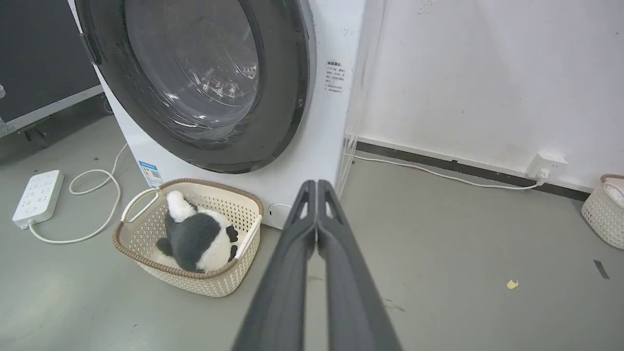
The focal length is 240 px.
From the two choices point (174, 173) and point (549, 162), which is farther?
point (549, 162)

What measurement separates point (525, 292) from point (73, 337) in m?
1.07

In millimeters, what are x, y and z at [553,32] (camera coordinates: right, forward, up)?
(690, 632, 397)

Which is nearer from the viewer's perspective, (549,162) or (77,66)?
(549,162)

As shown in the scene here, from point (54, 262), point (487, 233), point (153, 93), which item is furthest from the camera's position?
point (487, 233)

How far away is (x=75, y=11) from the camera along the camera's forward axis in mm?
459

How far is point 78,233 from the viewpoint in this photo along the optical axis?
0.67 meters

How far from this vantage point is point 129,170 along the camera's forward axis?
88.7 cm

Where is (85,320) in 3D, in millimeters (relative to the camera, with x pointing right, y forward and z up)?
(-497, 500, -327)

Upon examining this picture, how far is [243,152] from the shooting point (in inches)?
19.02

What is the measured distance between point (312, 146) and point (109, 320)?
0.58 m

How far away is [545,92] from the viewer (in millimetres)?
721

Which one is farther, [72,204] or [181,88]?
[72,204]

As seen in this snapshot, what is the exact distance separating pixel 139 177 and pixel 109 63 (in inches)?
19.62

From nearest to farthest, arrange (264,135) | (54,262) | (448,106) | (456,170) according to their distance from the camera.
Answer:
1. (264,135)
2. (54,262)
3. (448,106)
4. (456,170)

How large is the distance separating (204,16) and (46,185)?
852 mm

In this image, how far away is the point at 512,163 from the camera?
878mm

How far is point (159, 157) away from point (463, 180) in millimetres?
1061

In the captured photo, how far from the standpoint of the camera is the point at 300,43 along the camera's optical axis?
12.76 inches

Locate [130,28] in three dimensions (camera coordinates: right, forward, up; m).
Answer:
(-0.355, 0.461, 0.287)

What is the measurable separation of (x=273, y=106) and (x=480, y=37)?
0.71 meters

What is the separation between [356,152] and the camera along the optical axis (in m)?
1.05

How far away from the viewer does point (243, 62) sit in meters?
0.46
